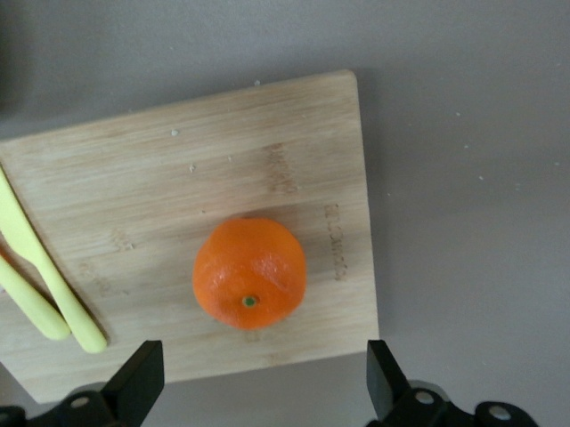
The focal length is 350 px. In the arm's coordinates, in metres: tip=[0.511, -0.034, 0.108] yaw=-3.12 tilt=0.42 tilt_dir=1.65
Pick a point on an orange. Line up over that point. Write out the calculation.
Orange: at (250, 266)
Spot straight below the gripper: (267, 286)
Offset right in the image ≈ -0.010 m
Offset up in the image ≈ 0.012 m
Image right, in the arm's axes = (cos(yaw), sin(yaw)) = (cos(-3.12), sin(-3.12)) = (-1.000, -0.022)
Image up, in the arm's axes = (-sin(yaw), cos(yaw)) = (0.022, -1.000)
Move = offset right × image right + offset up × image up = -0.010 × (-1.000, -0.022) + 0.012 × (0.022, -1.000) = (0.010, -0.012) m
New position = tip + move = (0.511, -0.034) + (0.010, -0.012) = (0.521, -0.046) m
Length of the move = √(0.010² + (-0.012)²) = 0.016 m
Lined up already (within 0.02 m)? 0.016 < 0.02, so yes
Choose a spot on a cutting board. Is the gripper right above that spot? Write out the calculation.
Cutting board: at (123, 195)
Spot straight below the gripper: (267, 286)
Offset right in the image ≈ -0.097 m
Offset up in the image ≈ 0.036 m
Image right, in the arm's axes = (cos(yaw), sin(yaw)) = (cos(-3.12), sin(-3.12)) = (-1.000, -0.022)
Image up, in the arm's axes = (-sin(yaw), cos(yaw)) = (0.022, -1.000)
Move = offset right × image right + offset up × image up = -0.097 × (-1.000, -0.022) + 0.036 × (0.022, -1.000) = (0.098, -0.034) m
New position = tip + move = (0.511, -0.034) + (0.098, -0.034) = (0.609, -0.068) m
Length of the move = √(0.098² + (-0.034)²) = 0.104 m
Lined up (within 0.02 m)? 0.104 ≥ 0.02, so no
